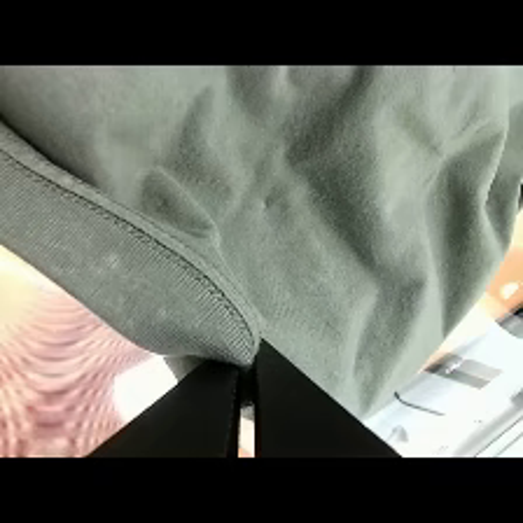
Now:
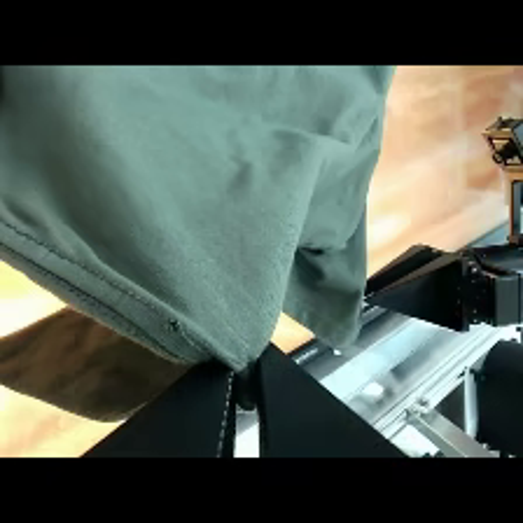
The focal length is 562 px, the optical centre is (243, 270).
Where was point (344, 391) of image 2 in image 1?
[491, 398]
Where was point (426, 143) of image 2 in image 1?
out of view
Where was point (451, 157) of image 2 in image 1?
out of view
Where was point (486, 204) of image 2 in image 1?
out of view
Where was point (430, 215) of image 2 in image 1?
out of view
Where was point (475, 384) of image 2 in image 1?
out of view
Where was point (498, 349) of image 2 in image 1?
out of view
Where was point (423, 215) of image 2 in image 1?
out of view
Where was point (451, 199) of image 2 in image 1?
out of view
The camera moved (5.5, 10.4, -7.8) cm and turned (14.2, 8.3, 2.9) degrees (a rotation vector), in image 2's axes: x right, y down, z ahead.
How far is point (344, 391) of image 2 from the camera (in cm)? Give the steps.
Match in image 1: (491, 398)
Lens distortion: small
With the camera's turn undone = (491, 398) rotated by (-14.2, -8.3, -2.9) degrees = (425, 533)
Parallax in y = 533 - 391 = 142 px
Pixels from centre = 533 - 270 = 263 px
Depth = (focal length × move down - pixels from centre × move ahead) / parallax = (562 × 10.4 - 263 × (-7.8)) / 142 = (5844.8 - (-2051.4)) / 142 = 7896.2 / 142 = 55.6 cm
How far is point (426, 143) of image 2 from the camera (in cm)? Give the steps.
Match in image 1: out of view, so can't triangulate
Depth by eye ≈ 60.2 cm
